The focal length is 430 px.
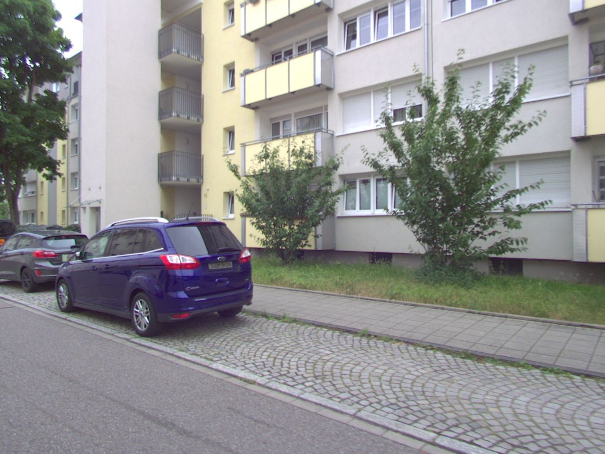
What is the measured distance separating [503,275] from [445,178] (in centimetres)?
365

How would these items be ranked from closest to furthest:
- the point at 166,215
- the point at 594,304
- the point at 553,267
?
the point at 594,304
the point at 553,267
the point at 166,215

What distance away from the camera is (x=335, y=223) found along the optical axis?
48.5 ft

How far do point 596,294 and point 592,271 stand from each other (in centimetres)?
247

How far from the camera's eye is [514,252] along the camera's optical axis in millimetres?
9328

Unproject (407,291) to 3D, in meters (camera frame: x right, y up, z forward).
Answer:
(2.05, -1.23, 8.49)

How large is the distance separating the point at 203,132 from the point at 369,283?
1267 centimetres

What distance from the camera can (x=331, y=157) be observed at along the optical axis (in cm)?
1491

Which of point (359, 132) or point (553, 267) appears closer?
point (553, 267)

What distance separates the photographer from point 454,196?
9.07 meters

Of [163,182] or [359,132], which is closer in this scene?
[359,132]

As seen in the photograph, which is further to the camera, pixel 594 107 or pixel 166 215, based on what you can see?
pixel 166 215

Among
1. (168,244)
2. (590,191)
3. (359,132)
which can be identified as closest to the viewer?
(168,244)

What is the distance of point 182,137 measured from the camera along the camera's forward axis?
21.2m

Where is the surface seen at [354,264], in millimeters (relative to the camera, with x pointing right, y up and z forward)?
(1752, -1219, 14600)

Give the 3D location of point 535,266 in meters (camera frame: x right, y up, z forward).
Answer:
(5.98, -0.98, 11.23)

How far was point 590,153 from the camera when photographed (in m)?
10.3

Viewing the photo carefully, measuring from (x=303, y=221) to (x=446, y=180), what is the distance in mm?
4677

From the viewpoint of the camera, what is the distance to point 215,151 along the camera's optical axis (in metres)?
18.9

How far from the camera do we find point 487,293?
27.0 ft

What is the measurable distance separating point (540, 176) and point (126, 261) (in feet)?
33.7

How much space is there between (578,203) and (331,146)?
744 centimetres

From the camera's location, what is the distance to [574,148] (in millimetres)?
10512
